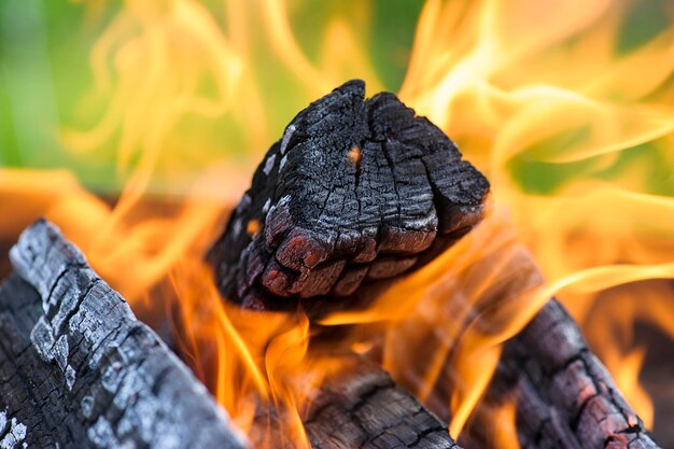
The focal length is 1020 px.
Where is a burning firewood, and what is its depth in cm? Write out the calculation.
Position in the image: (347, 204)
Edge pixels: (218, 279), (452, 143)
Apparent size = √((452 − 218)² + (279 − 143)²) = 271 px
Real size ≈ 9.0 cm
Depth = focal length × real size ÷ apparent size = 1020 × 9.0 ÷ 271 = 33.9 cm
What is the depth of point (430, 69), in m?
0.44
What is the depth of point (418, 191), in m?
0.34
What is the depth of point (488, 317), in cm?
40.9
